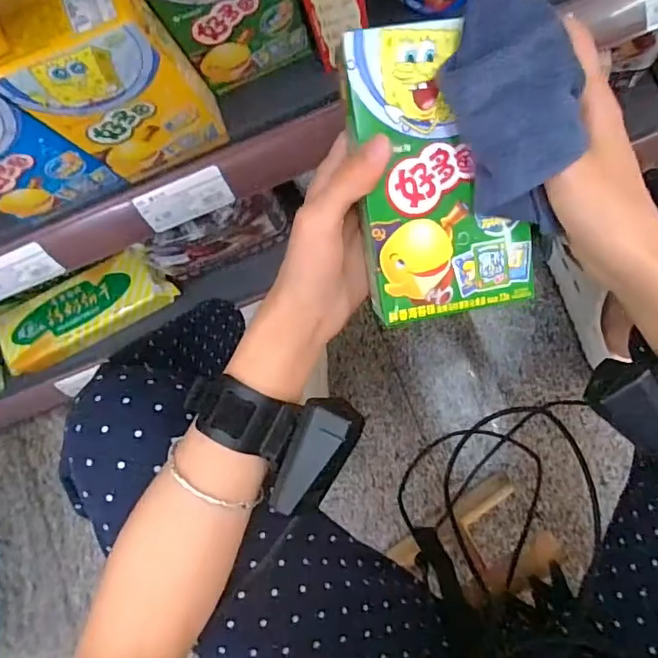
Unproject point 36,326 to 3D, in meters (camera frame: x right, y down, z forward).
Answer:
(-0.370, -0.003, 0.715)

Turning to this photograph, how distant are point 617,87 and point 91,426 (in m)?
0.690

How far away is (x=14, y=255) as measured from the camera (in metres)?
0.478

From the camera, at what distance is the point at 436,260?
0.941ft

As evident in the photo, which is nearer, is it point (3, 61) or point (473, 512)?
point (3, 61)

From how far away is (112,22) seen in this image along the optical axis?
0.296m

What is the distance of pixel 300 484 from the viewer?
300mm

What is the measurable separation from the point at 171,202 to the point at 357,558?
330mm

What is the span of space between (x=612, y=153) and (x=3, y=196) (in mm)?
406

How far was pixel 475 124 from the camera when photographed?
0.244 metres

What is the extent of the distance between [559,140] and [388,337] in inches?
22.25

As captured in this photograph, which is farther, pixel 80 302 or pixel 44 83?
pixel 80 302

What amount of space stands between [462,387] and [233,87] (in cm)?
51.0

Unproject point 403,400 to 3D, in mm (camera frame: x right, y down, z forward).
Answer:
(112, 106, 778)

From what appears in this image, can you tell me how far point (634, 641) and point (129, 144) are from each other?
503mm

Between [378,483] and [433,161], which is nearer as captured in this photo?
[433,161]

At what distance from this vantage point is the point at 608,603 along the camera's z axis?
0.386 metres

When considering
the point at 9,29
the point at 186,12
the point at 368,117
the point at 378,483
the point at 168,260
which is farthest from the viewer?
the point at 378,483

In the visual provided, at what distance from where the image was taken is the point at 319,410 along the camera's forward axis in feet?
0.977

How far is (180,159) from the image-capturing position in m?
0.434

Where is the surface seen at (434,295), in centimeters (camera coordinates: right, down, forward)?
(6.0, -1.9, 29.2)

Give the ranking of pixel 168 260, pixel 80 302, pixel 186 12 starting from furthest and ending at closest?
1. pixel 80 302
2. pixel 168 260
3. pixel 186 12

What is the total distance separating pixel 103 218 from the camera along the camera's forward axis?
464 mm
